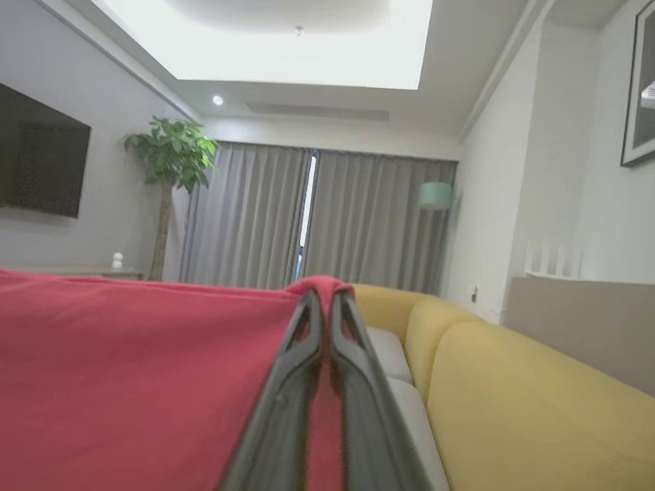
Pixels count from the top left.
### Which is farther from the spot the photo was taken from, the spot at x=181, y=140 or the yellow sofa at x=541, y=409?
the spot at x=181, y=140

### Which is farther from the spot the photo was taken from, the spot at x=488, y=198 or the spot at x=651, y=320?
the spot at x=488, y=198

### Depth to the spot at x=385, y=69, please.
2.86 m

